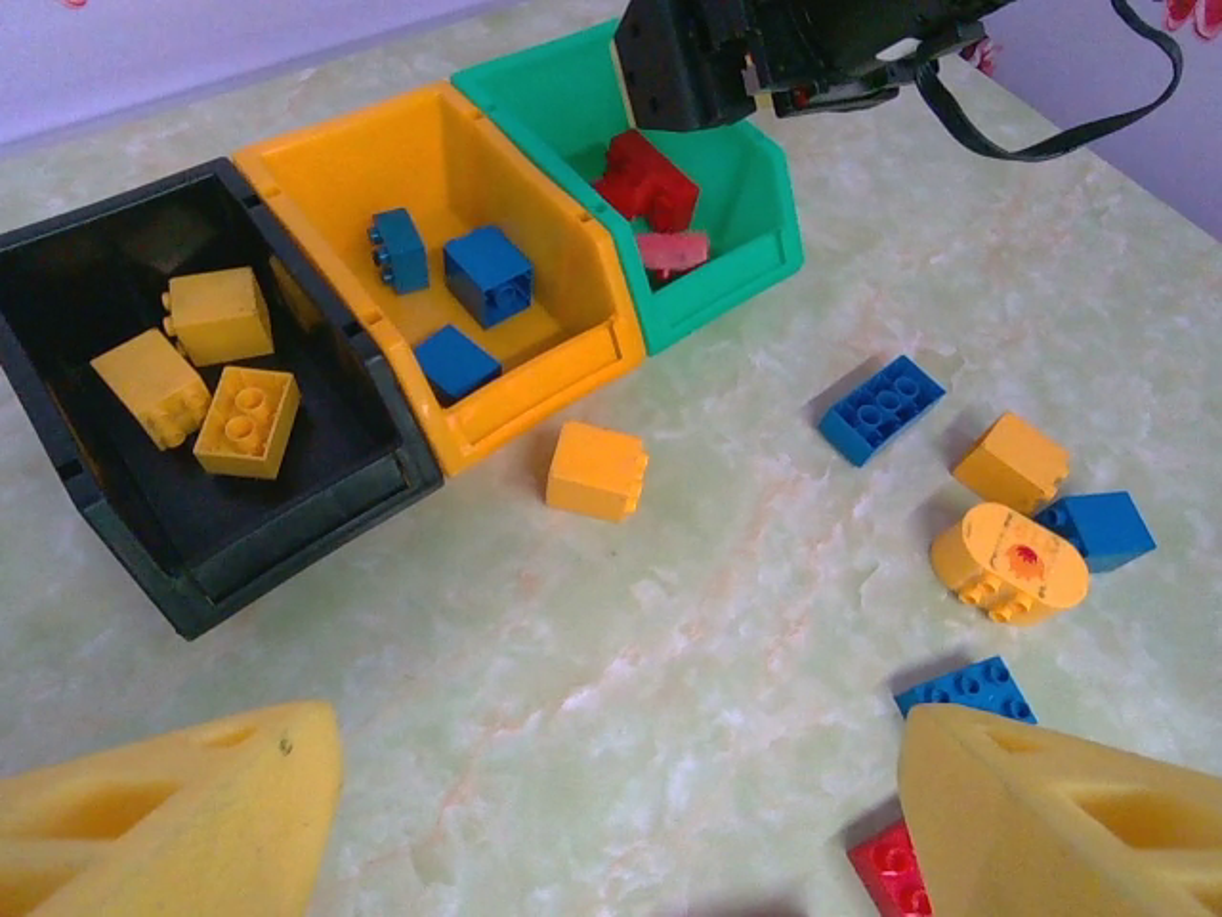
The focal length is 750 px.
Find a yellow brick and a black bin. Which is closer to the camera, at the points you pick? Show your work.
Yellow brick: pixel (596, 470), depth ≈ 34.6 cm
Black bin: pixel (249, 554), depth ≈ 29.8 cm
Depths: 29.8 < 34.6
Closer: black bin
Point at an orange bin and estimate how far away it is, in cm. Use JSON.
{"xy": [554, 373], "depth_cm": 35.8}
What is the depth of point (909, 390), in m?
0.409
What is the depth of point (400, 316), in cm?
40.8
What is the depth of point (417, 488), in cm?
32.8
